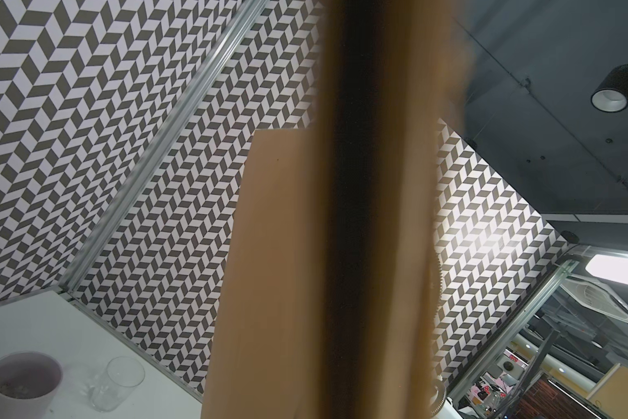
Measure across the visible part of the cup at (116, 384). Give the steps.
Real size ~ 6.5 cm
Edge pixels: (103, 372), (128, 395)
Size in pixels = sqrt((128 - 103)**2 + (395 - 372)**2) = 34 px
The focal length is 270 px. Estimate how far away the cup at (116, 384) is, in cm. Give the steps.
Depth = focal length * real size / size in pixels = 270 * 6.5 / 34 = 51.6 cm
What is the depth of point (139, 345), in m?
0.753
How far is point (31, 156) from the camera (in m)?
0.446
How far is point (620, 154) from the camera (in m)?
2.173
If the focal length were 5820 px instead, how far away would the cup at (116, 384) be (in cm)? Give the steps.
Depth = focal length * real size / size in pixels = 5820 * 6.5 / 34 = 1112.6 cm
